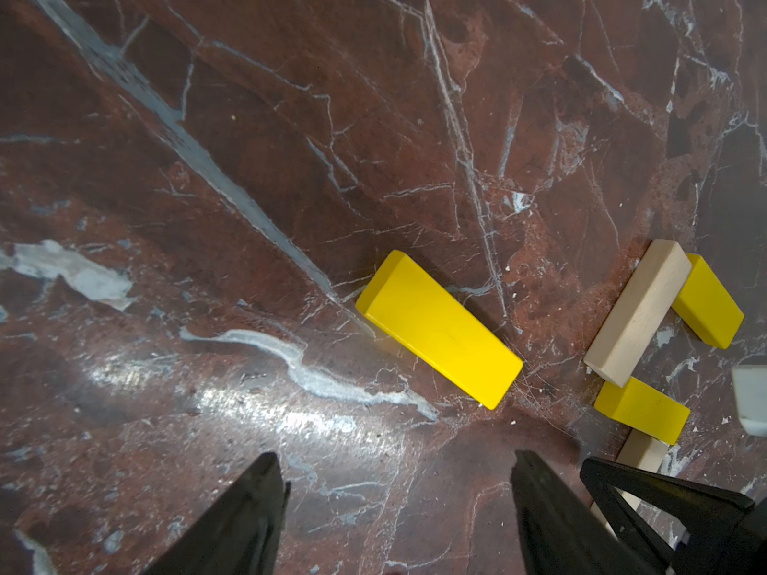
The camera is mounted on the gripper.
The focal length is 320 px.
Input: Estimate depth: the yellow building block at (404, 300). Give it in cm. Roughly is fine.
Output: 14 centimeters
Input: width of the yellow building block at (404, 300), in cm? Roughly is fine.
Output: 3 centimeters
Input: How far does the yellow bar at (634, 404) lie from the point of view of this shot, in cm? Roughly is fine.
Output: 22 centimeters
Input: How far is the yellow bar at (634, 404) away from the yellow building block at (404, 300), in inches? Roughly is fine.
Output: 8 inches
